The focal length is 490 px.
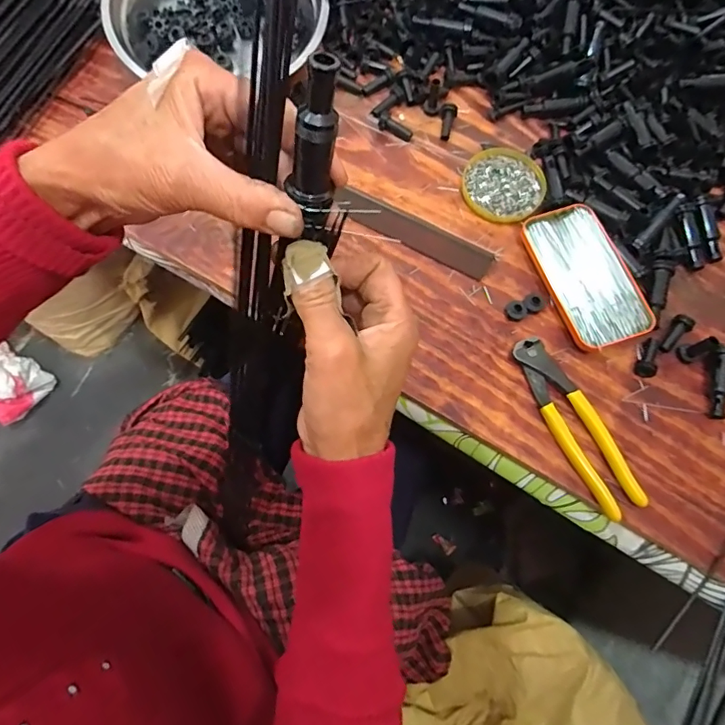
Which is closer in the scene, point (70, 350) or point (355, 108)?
point (355, 108)

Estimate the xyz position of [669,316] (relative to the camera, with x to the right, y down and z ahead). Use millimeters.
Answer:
(296, -44, 477)

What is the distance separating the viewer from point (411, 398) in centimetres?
44.0

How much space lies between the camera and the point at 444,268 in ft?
1.587

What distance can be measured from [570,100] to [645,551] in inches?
18.33

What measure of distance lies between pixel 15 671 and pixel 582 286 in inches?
19.47

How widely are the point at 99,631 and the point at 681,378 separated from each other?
0.502 m

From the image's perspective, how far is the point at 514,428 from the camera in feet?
1.432

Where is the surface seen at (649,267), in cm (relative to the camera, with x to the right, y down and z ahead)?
(27.7, -9.1, 47.6)

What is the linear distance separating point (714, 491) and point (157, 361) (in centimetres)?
118.4

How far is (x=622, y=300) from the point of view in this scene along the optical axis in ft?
1.532

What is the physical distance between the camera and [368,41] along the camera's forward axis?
1.863 feet

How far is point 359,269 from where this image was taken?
0.273 m

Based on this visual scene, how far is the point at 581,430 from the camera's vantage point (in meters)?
0.436

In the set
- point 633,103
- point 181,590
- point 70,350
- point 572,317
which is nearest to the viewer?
point 181,590

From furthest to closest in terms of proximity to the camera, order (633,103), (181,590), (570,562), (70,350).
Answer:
(70,350), (570,562), (633,103), (181,590)

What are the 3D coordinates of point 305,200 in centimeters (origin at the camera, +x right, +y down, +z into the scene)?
(-2.8, -7.8, 23.6)

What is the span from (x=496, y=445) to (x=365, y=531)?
212mm

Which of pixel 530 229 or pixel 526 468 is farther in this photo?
pixel 530 229

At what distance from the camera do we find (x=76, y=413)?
121.6cm

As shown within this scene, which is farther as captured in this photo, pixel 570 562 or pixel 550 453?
pixel 570 562

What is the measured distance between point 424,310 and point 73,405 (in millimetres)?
1091

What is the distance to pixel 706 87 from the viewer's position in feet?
1.756
